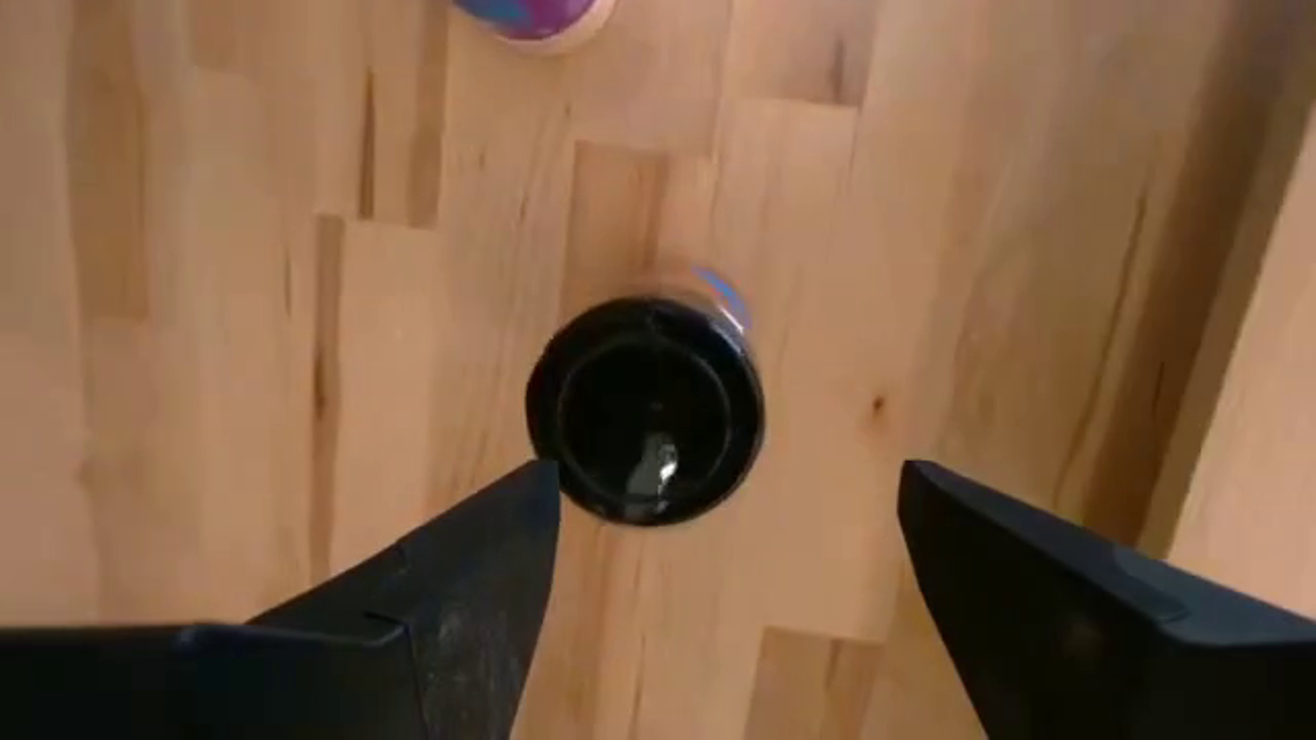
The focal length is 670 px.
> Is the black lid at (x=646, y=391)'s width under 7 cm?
yep
